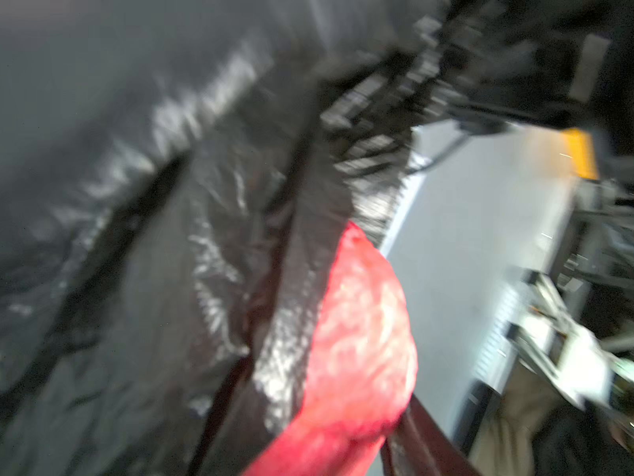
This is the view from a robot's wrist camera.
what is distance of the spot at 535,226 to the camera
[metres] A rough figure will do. ~0.56m
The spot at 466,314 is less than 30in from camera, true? yes
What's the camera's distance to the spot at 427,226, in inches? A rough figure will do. ~15in
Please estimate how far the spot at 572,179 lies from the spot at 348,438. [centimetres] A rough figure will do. ~82cm
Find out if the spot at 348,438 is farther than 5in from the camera no
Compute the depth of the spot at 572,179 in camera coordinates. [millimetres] ~636mm
